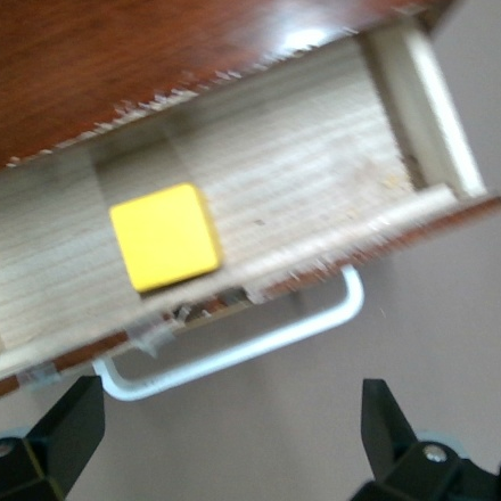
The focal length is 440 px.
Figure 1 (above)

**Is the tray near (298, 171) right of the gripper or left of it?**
Right.

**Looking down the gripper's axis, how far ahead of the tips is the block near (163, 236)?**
3.2 inches.

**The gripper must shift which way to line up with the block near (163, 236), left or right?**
Left.

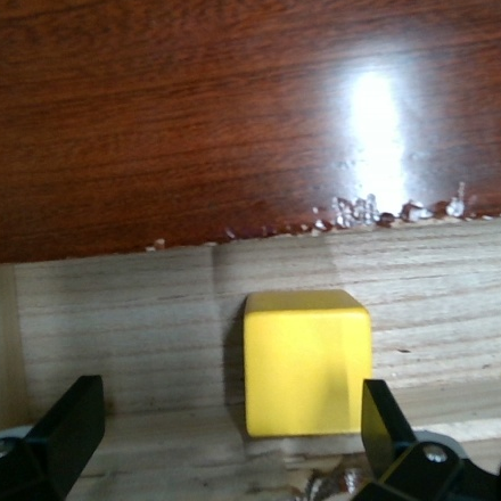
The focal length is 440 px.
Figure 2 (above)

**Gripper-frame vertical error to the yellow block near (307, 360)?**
0.4 inches up.

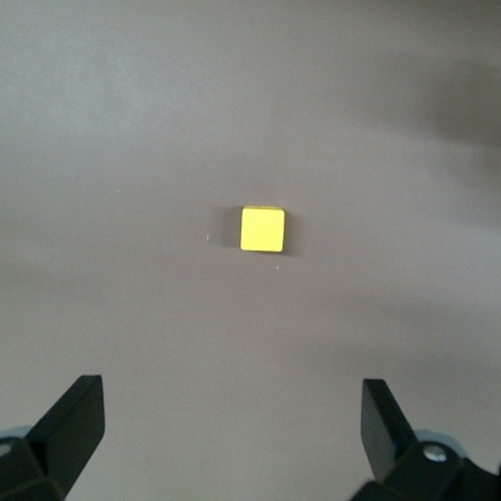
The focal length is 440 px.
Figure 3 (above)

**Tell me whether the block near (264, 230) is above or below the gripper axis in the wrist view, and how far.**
0.7 inches up.

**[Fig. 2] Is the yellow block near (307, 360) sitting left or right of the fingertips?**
Right.

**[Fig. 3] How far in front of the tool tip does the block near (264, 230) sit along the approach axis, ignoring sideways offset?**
14.3 inches.

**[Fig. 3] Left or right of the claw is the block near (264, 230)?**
Right.

